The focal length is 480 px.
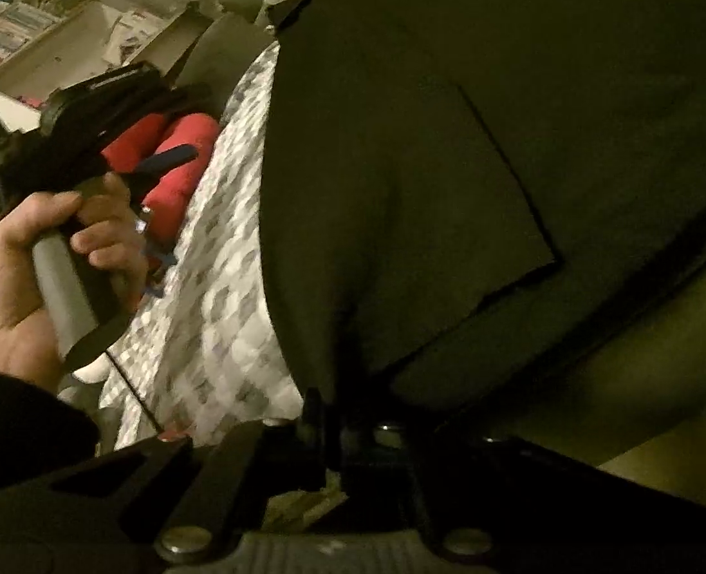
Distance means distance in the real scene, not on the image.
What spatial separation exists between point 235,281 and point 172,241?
0.403m

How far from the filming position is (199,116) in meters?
0.730

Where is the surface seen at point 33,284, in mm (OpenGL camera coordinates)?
(-168, 1, -212)

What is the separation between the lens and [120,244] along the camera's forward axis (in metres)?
0.231

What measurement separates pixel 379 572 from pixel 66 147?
263mm

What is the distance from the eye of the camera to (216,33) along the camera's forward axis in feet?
2.518

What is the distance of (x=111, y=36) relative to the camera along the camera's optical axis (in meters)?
1.772

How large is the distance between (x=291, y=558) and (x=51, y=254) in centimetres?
21.6

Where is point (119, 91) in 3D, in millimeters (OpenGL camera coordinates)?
(-135, 114, -238)

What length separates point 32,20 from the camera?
4.841ft

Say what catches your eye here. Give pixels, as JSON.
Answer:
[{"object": "black fabric garment", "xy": [551, 84]}]

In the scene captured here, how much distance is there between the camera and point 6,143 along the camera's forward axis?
198 mm

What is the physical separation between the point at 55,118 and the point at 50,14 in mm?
2119

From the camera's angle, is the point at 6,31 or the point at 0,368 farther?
the point at 6,31

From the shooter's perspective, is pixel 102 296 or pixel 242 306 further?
pixel 242 306

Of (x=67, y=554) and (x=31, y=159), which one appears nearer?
(x=67, y=554)

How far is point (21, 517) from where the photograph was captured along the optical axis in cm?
5.2

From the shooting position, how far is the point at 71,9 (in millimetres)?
1642
